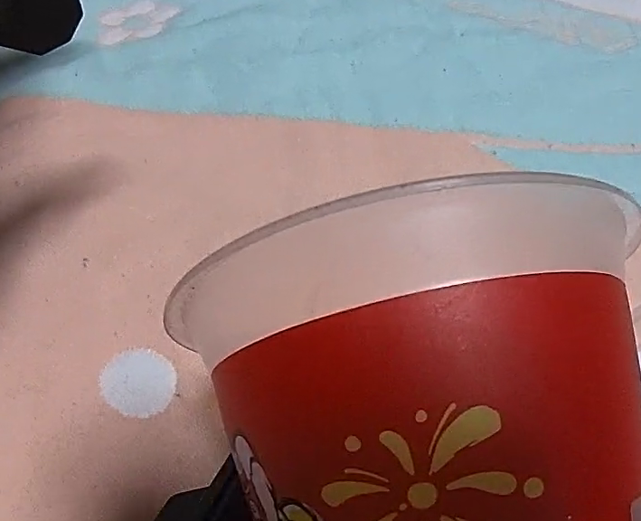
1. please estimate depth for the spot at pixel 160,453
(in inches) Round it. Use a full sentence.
The range from the camera to the spot at pixel 160,453 is 5 in.
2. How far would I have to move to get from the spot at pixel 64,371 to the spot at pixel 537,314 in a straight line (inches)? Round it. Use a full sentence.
As the crow flies, the spot at pixel 64,371 to the spot at pixel 537,314 is 5 in.
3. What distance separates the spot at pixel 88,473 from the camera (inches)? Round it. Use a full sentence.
The spot at pixel 88,473 has a depth from the camera of 5 in.
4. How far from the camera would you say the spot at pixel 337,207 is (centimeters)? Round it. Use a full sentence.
The distance from the camera to the spot at pixel 337,207 is 7 cm.
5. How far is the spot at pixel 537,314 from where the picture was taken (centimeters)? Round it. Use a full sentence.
The distance between the lens and the spot at pixel 537,314 is 6 cm.
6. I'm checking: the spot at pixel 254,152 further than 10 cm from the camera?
Yes
